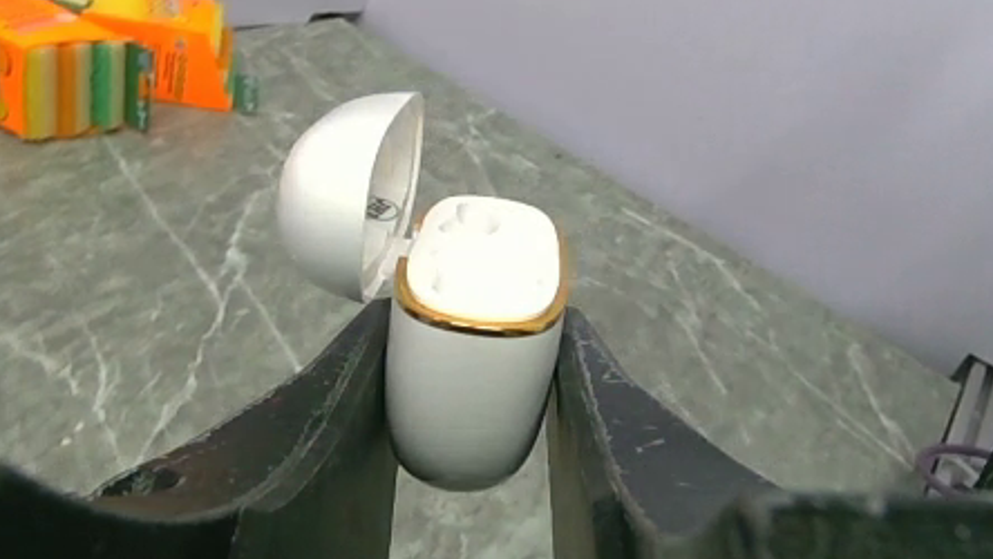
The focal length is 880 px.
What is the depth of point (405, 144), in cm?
14.2
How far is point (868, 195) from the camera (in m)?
0.74
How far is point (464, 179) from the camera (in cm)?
74.3
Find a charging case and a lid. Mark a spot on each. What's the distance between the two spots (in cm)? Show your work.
Charging case: at (470, 276), depth: about 11.4 cm
Lid: at (352, 168), depth: about 12.6 cm
Difference in the image plane: about 2.3 cm
Depth difference = 12.6 - 11.4 = 1.2 cm
Distance = sqrt(difference in the image plane^2 + depth difference^2) = sqrt(2.3^2 + 1.2^2) = 2.6 cm
